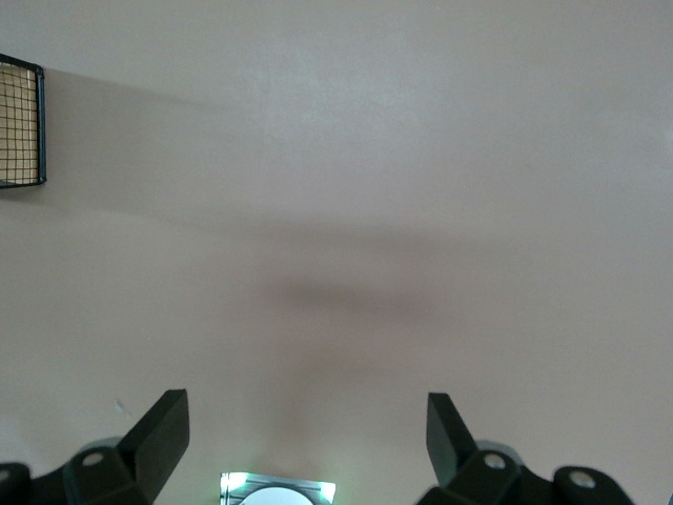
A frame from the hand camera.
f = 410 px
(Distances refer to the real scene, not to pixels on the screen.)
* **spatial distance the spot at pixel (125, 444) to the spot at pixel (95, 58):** 59 cm
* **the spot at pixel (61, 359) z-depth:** 64 cm
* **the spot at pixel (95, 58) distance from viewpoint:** 54 cm
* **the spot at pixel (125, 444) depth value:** 11 cm
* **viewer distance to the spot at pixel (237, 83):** 54 cm
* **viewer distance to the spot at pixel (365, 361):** 64 cm
